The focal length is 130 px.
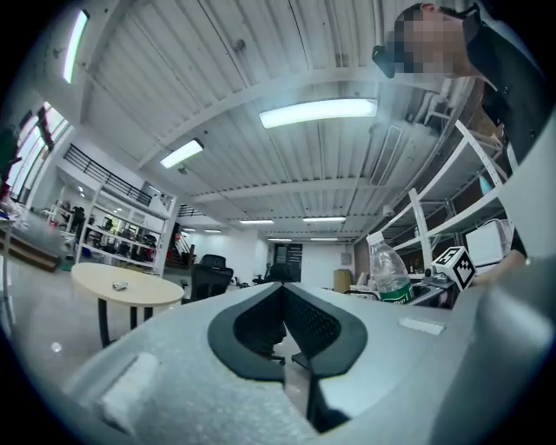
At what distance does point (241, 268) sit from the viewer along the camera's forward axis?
5463 millimetres

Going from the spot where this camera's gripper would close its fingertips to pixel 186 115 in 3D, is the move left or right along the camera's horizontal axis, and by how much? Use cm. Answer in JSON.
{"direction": "left", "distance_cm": 140.5}

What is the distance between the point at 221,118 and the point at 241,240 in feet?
16.232

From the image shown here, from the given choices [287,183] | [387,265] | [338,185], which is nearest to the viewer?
[387,265]

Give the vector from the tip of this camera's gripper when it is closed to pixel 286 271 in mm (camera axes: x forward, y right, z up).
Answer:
(1230, 55, -506)

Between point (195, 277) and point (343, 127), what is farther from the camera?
point (343, 127)

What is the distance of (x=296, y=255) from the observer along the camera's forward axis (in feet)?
21.361

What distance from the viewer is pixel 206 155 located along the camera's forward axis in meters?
2.212

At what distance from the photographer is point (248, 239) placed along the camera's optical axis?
5686mm

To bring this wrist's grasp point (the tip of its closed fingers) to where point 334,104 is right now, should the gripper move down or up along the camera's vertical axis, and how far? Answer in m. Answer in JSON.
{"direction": "up", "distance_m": 1.137}

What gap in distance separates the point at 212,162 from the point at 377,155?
10.235ft

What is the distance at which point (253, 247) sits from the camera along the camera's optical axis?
5.546 m

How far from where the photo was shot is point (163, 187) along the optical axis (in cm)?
296.7

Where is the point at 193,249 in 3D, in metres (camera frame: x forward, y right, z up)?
(5.678, -4.275, -1.514)

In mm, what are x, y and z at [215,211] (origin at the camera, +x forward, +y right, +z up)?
(4743, -2515, 289)

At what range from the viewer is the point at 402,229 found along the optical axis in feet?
6.669

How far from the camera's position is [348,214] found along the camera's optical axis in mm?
4046

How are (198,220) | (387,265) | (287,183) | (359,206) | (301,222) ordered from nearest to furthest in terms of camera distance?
(387,265) < (287,183) < (359,206) < (301,222) < (198,220)

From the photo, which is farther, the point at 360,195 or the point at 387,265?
the point at 360,195

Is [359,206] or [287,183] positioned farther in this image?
[359,206]

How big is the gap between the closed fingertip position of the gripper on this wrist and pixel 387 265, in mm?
202

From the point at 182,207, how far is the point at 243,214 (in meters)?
4.124

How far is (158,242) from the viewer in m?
2.699

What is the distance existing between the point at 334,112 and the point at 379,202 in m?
3.081

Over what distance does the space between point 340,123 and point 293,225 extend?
167.05 inches

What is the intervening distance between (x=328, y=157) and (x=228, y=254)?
18.224 ft

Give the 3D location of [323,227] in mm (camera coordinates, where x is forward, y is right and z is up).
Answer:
(5334, 1809, -341)
